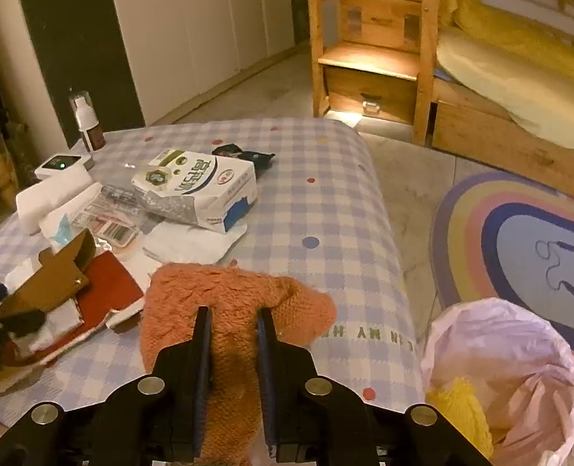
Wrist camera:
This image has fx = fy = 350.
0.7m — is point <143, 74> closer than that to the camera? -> no
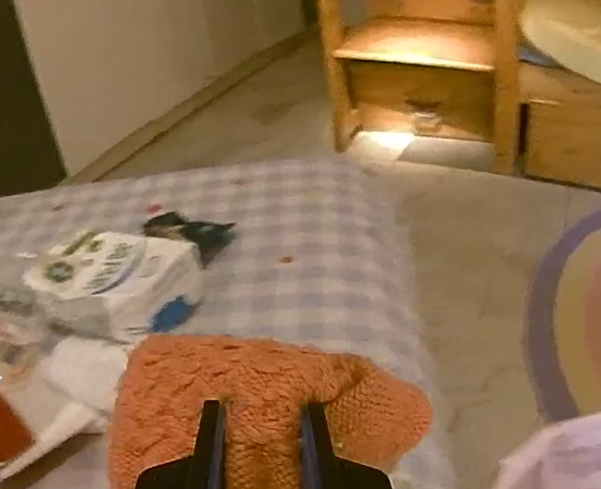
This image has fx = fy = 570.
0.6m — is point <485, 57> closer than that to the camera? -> no
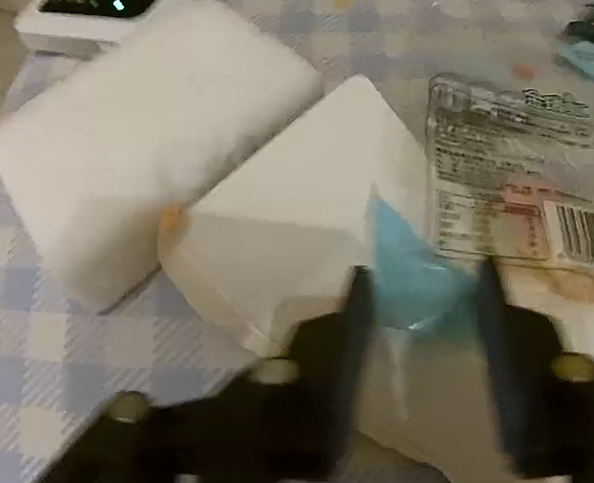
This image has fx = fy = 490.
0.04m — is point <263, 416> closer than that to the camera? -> no
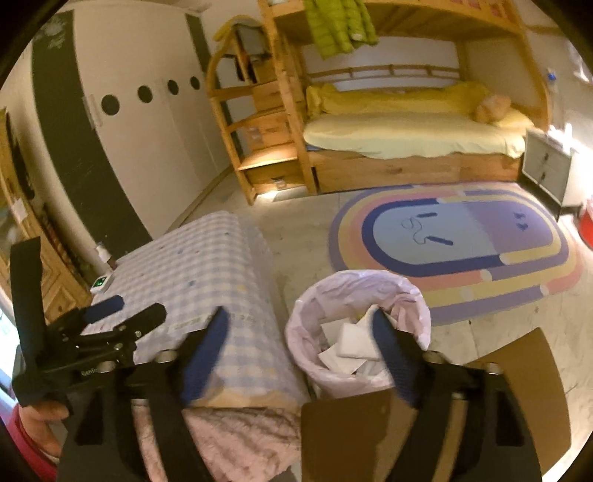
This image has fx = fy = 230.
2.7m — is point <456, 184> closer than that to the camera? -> yes
